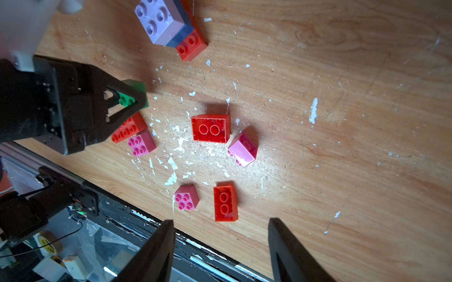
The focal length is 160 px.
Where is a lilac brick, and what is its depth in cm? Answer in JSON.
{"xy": [242, 149], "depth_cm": 19.2}
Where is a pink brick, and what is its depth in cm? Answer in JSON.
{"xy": [142, 144], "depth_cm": 25.9}
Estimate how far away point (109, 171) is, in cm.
34.3
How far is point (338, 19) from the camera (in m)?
0.15
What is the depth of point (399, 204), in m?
0.19
